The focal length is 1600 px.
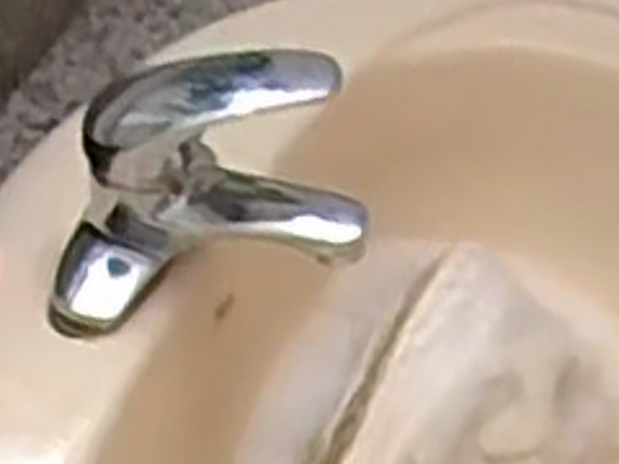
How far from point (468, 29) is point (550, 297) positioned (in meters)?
0.151

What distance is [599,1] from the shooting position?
34.21 inches

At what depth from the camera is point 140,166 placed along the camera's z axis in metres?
0.682

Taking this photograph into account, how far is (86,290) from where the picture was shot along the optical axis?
0.700 metres

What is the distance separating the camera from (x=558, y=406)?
2.666ft

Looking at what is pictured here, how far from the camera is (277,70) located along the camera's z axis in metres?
0.706

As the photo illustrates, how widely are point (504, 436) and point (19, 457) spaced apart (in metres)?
0.251

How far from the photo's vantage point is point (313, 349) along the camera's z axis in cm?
82.5

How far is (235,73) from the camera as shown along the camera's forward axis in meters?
0.710

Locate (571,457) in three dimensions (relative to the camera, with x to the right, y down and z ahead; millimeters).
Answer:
(130, 112, 809)

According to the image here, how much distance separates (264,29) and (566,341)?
227mm

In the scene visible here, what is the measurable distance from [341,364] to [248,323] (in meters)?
0.053

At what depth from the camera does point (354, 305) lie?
0.891m

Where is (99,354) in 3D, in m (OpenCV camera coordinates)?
(-0.091, 0.053, 0.686)

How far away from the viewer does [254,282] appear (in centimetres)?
84.1

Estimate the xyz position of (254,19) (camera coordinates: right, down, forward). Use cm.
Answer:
(-3.0, -11.4, 85.3)
